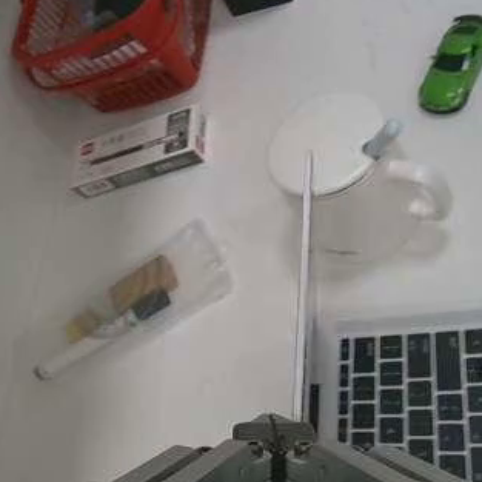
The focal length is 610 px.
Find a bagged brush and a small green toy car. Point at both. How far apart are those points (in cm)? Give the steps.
Bagged brush: pixel (131, 299), depth ≈ 52.8 cm
Small green toy car: pixel (456, 63), depth ≈ 46.8 cm
Gap in the image plane ≈ 32.1 cm
Depth gap = 52.8 - 46.8 = 6.0 cm
Straight-line distance = √(gap in the image plane² + depth gap²) = √(32.1² + 6.0²) = 32.7 cm
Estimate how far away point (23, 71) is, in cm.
61.1
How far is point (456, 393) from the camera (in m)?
0.380
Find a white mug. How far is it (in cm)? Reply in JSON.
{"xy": [339, 193], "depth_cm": 38.3}
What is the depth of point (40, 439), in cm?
53.0
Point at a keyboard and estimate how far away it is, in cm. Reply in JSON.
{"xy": [410, 391], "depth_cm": 39.2}
